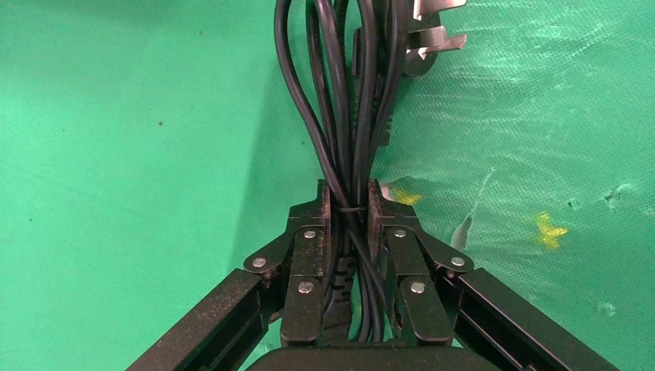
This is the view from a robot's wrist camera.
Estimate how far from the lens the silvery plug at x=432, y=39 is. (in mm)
Roughly 133 millimeters.
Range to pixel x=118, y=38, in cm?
Somewhere near 20.1 centimeters.
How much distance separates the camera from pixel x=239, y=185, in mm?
About 189 millimeters from the camera.
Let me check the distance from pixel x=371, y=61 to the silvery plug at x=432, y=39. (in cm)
About 2.7 centimeters apart.
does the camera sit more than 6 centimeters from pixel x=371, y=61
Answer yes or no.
yes
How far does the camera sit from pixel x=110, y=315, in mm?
241 millimeters or so.
